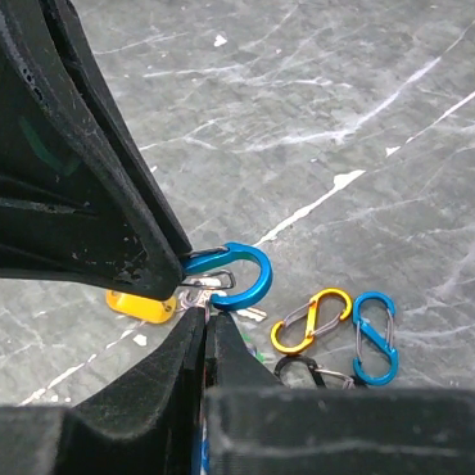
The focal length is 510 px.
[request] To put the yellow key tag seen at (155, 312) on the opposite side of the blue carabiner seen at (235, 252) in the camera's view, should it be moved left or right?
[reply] Right
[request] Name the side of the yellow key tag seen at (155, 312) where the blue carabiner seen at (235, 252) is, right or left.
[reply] Right
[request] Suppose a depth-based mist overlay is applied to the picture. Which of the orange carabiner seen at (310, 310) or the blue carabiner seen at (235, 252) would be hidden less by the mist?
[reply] The blue carabiner
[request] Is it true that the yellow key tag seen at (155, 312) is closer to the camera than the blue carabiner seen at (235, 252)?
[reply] No
